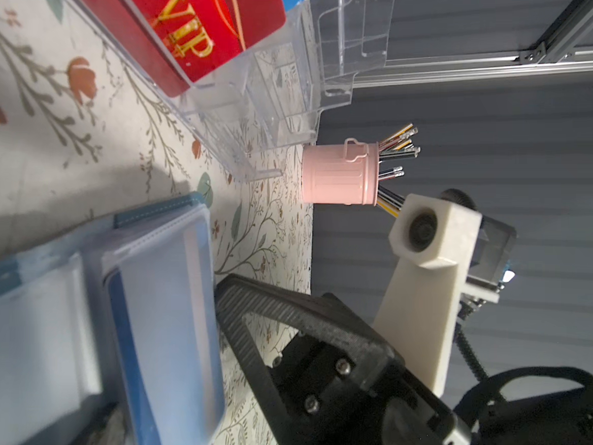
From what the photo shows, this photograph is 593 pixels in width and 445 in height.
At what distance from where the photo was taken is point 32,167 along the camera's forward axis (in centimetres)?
7.7

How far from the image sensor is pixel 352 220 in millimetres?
778

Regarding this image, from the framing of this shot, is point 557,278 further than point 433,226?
Yes

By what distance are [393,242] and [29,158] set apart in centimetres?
16.9

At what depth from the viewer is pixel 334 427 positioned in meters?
0.156

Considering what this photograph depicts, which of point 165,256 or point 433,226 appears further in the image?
point 433,226

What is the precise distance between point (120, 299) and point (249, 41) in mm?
101

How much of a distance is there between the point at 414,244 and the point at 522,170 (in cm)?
69.0

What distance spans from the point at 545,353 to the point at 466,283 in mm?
690

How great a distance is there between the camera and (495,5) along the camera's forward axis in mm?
629

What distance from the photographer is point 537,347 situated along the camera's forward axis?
715 millimetres

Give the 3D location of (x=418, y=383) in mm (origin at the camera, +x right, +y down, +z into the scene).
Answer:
(54, 69, 164)

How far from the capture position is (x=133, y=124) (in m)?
0.117

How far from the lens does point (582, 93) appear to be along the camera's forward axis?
2.452 feet

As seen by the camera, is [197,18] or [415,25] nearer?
[197,18]

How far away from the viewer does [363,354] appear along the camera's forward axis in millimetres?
154

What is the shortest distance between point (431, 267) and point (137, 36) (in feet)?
0.515

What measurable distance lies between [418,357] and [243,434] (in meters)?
0.168

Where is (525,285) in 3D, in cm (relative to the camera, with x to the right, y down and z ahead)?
(43.7, 11.5, 72.7)

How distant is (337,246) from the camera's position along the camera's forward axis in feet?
2.544

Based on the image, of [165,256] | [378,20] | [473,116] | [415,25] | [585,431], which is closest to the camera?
[165,256]

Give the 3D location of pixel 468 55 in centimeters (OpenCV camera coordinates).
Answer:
(34.8, -32.3, 76.0)

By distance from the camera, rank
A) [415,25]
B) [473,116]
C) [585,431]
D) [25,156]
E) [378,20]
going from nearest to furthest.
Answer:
[25,156]
[585,431]
[378,20]
[415,25]
[473,116]
